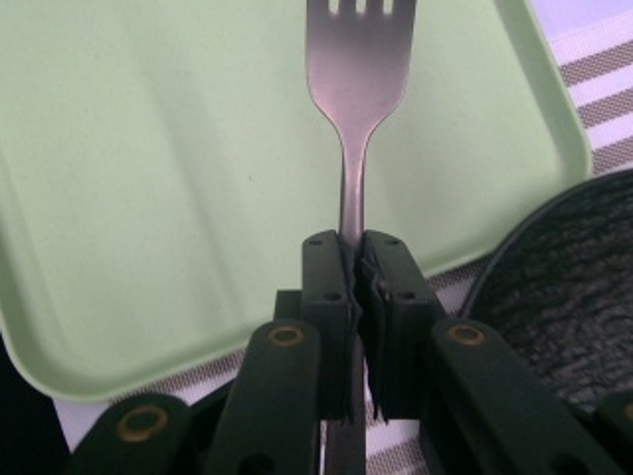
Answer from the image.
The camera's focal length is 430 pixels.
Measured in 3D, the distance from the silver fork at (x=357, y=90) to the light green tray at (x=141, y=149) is 13.7cm.
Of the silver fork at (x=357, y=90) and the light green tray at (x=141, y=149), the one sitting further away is the light green tray.
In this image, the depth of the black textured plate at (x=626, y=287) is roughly 19.4cm.
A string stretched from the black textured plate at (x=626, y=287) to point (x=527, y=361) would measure 5.8cm.
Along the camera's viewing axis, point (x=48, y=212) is 19.0cm out.
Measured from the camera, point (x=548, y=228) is 18.6cm away.
